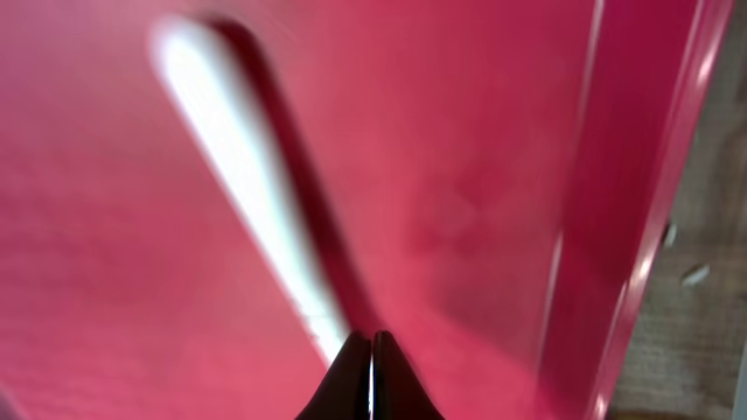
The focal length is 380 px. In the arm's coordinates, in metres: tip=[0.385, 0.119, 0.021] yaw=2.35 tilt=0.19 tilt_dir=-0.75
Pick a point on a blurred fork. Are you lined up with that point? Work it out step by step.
Blurred fork: pixel (244, 175)
Where the gripper would land: (387, 282)
Offset right in the image ≈ -0.043 m
Offset up in the image ≈ 0.033 m
Image right, in the arm's axes = (cos(yaw), sin(yaw)) = (cos(2.35), sin(2.35)) = (-0.703, 0.711)
Image up, in the arm's axes = (-sin(yaw), cos(yaw)) = (-0.711, -0.703)
Move = offset right * image right + offset up * image up = -0.043 * (-0.703, 0.711) + 0.033 * (-0.711, -0.703) = (0.007, -0.054) m
New position = tip + move = (0.385, 0.119) + (0.007, -0.054) = (0.392, 0.065) m
Length of the move = sqrt(0.007^2 + (-0.054)^2) = 0.054 m
Lined up (within 0.02 m)? 0.054 >= 0.02, so no
